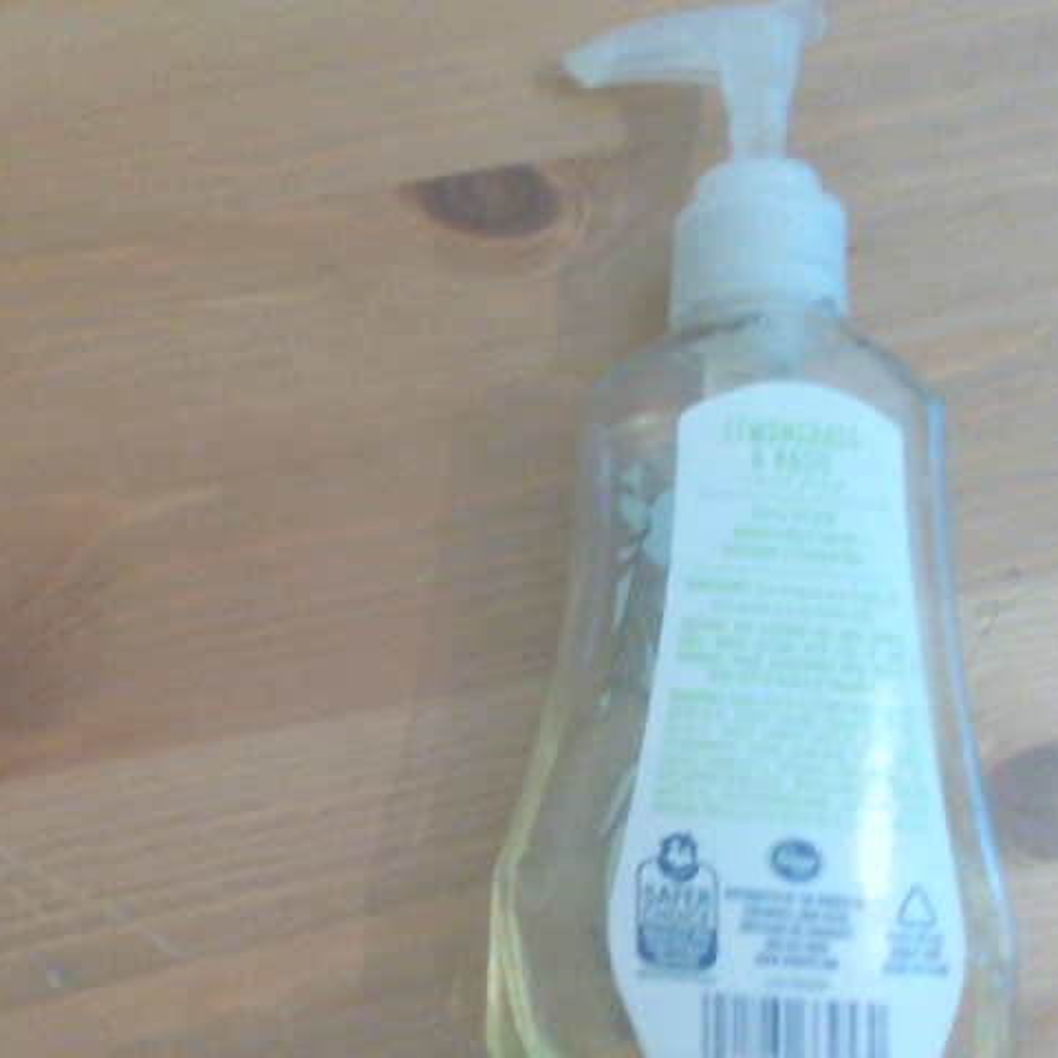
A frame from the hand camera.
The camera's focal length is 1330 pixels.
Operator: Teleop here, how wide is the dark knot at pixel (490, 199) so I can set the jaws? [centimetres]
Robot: 1.3 centimetres.
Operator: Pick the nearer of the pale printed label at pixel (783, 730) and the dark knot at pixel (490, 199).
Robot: The pale printed label.
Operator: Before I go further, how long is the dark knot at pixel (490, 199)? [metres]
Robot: 0.024 metres.
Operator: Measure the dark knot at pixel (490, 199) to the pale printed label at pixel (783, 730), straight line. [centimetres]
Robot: 11.4 centimetres.
